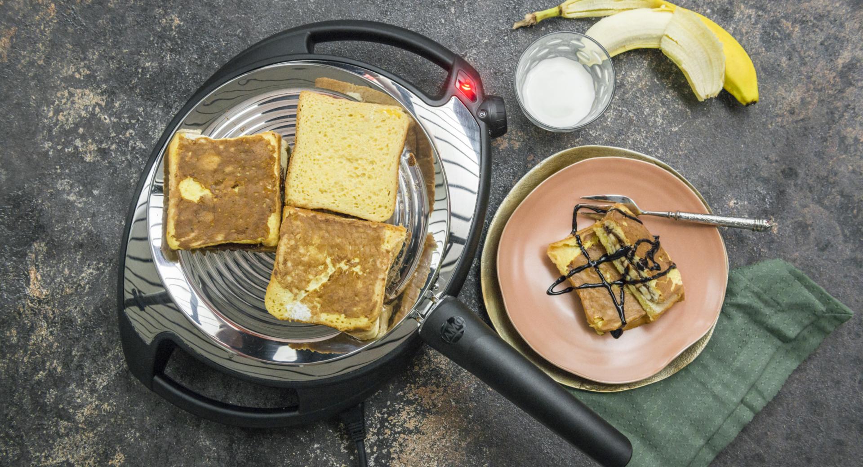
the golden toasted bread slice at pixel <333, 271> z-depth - 0.484 m
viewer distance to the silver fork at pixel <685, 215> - 0.556 m
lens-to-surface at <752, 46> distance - 0.611 m
